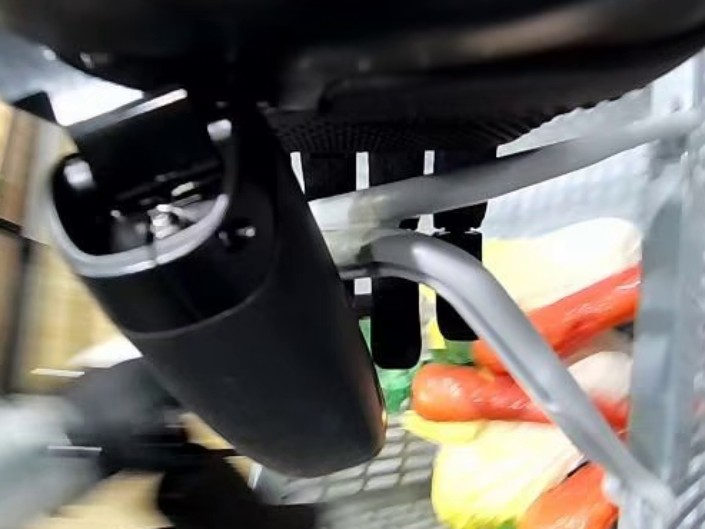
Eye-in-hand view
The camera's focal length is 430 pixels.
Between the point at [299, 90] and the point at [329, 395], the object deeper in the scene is the point at [329, 395].
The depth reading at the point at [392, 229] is 9 centimetres.
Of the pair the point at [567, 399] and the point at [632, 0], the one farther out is the point at [567, 399].
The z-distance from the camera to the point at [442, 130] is 7 centimetres.
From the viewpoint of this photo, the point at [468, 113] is 6 centimetres away.
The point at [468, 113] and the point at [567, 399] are 8 centimetres apart.
